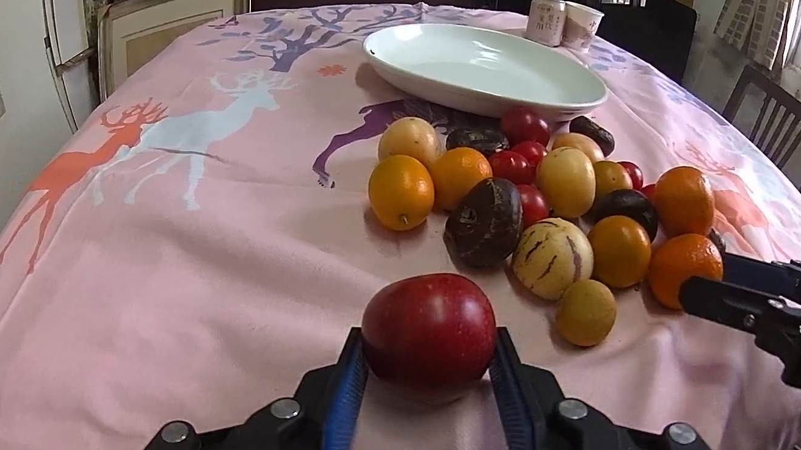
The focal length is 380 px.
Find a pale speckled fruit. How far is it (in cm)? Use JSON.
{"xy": [553, 255], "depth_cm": 16.3}
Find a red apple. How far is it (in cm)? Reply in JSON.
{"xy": [427, 330], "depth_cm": 9.8}
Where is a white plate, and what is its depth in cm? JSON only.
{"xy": [468, 68], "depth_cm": 39.2}
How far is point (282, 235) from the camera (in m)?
0.186
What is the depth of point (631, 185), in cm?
21.6
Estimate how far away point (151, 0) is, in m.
0.845
